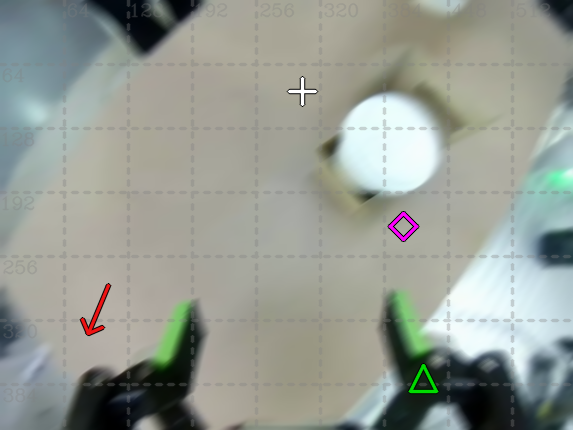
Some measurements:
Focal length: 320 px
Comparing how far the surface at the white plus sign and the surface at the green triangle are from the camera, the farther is the surface at the white plus sign.
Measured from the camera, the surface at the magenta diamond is seventeen inches away.
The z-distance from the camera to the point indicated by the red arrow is seventeen inches.
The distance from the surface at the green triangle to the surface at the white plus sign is eighteen inches.
